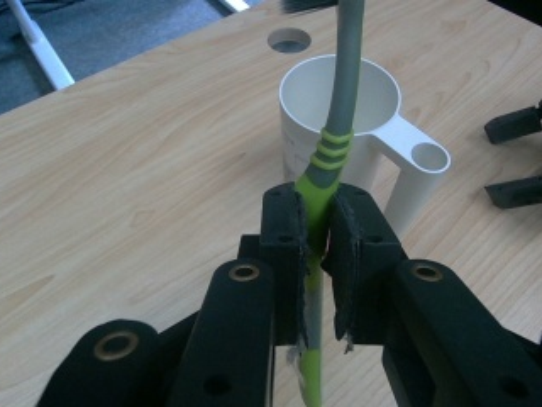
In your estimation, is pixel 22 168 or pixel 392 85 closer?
pixel 392 85

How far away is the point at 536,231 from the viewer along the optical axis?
0.925ft

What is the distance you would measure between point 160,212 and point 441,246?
0.727 feet

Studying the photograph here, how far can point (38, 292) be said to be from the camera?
0.866ft

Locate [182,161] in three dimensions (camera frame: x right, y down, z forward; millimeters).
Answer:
(-78, -37, 326)

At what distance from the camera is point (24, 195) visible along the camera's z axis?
0.310 meters

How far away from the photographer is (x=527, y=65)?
1.279 ft

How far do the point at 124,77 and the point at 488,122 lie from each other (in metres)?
0.360

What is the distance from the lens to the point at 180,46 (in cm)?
41.6

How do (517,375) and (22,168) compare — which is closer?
(517,375)

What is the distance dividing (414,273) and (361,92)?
0.696 ft

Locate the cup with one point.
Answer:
(359,109)

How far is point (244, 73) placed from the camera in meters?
0.388

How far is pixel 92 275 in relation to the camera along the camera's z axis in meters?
0.270

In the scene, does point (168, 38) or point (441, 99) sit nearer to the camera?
point (441, 99)

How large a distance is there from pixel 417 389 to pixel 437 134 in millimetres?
318

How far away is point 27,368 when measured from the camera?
236 millimetres

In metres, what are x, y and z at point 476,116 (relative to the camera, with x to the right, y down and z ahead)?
(0.200, -0.085, 0.351)
